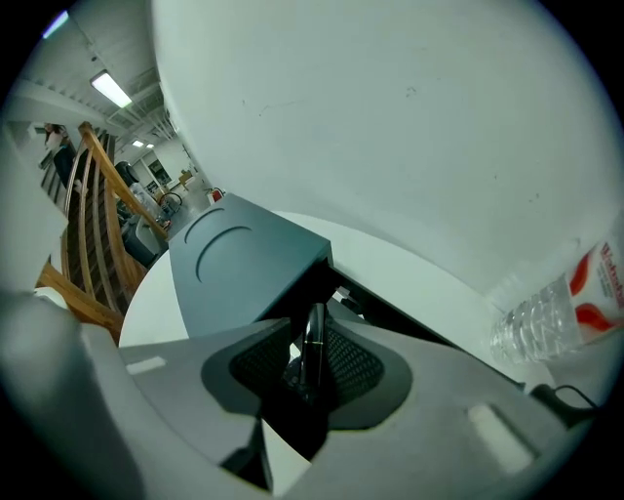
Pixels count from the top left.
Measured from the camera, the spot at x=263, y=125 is 23.5 centimetres away.
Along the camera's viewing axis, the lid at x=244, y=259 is 14.7 centimetres out.
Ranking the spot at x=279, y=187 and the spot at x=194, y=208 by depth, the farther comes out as the spot at x=194, y=208.
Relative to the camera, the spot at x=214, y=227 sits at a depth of 20.2 centimetres.
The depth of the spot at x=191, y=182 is 374.3 centimetres.
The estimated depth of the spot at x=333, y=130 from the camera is 15.0 centimetres.
